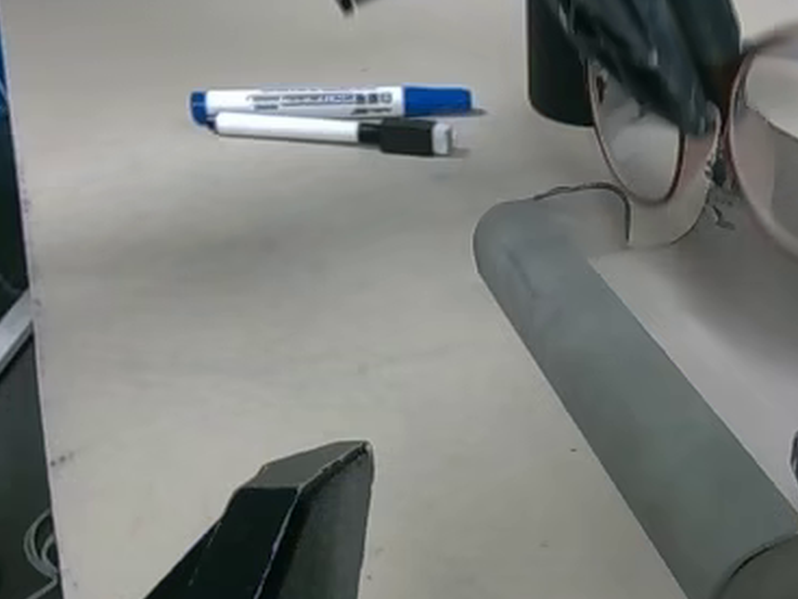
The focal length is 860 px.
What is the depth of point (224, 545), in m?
0.07
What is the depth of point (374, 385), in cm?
22.8
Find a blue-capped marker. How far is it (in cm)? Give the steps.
Position in the image: (393, 100)
Opposite edges: (192, 107), (471, 97)
Apparent span = sqrt((471 - 192)**2 + (107 - 97)**2) = 279 px
Real span ~ 11.7 cm
Depth = focal length * real span / apparent span = 860 * 11.7 / 279 = 36.1 cm
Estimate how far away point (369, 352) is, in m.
0.24
